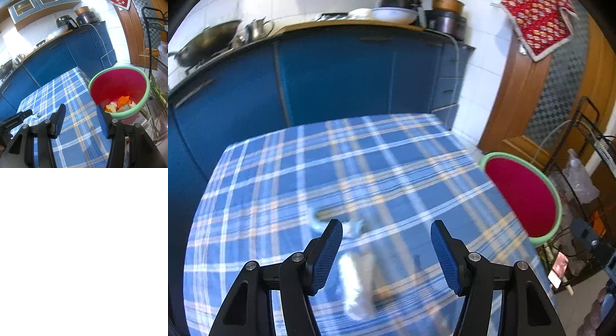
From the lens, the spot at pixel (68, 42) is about seven hundred fifty millimetres away.
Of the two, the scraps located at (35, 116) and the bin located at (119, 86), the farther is the bin.
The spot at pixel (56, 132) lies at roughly sixty-four millimetres from the camera.
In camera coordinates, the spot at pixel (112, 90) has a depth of four hundred thirty-two millimetres.
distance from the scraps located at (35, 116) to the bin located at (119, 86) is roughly four hundred forty-seven millimetres
